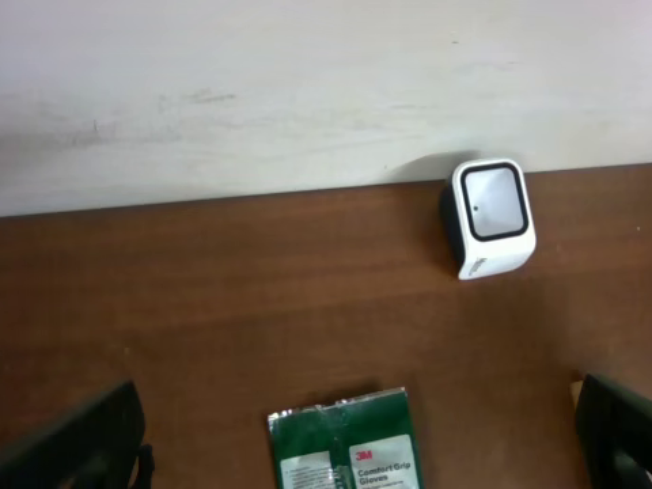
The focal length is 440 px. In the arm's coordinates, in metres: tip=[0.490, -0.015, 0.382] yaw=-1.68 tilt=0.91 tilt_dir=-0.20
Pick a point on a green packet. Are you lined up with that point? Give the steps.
Green packet: pixel (344, 442)
Going straight down, the gripper lands at: (315, 444)
Offset right in the image ≈ 0.029 m
Offset up in the image ≈ 0.003 m
Image right, in the arm's axes = (cos(yaw), sin(yaw)) = (cos(-1.68), sin(-1.68)) = (-0.109, -0.994)
Image up, in the arm's axes = (-sin(yaw), cos(yaw)) = (0.994, -0.109)
Move = offset right × image right + offset up × image up = 0.029 × (-0.109, -0.994) + 0.003 × (0.994, -0.109) = (0.000, -0.029) m
Target = tip + move = (0.490, -0.015) + (0.000, -0.029) = (0.490, -0.044) m
Length of the move = √(0.000² + (-0.029)²) = 0.029 m
Lined up (within 0.02 m)? 0.029 ≥ 0.02, so no
